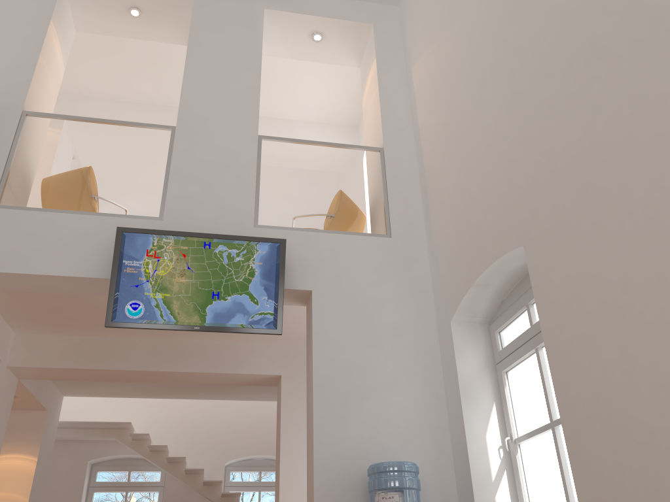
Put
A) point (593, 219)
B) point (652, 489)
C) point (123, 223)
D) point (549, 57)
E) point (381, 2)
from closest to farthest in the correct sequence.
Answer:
point (652, 489) < point (593, 219) < point (549, 57) < point (123, 223) < point (381, 2)

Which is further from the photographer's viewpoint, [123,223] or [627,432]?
[123,223]

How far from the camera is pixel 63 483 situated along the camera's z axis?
31.6ft

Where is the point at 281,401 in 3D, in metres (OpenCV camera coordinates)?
(-0.65, 1.82, 7.03)

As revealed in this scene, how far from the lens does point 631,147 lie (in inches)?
109

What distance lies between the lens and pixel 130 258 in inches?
185

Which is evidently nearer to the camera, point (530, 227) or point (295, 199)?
point (530, 227)

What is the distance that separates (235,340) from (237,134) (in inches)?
107

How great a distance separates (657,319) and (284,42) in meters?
5.85

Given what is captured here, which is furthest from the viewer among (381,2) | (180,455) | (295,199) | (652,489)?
(180,455)

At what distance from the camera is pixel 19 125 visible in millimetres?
5364

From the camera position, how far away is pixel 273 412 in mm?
10854

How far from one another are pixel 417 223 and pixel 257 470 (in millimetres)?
6923

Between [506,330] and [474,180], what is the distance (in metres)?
1.32

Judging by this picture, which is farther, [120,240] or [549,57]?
[120,240]

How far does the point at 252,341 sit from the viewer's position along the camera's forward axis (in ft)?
23.8

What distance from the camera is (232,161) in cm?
561

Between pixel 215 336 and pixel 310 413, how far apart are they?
2.72m

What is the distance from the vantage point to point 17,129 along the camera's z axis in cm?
534

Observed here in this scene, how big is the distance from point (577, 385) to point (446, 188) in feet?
8.08

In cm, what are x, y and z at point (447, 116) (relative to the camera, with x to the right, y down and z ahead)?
(102, -123, 527)

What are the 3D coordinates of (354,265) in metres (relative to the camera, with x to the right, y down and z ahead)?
(0.18, 0.13, 5.30)

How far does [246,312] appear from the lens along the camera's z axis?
477 centimetres
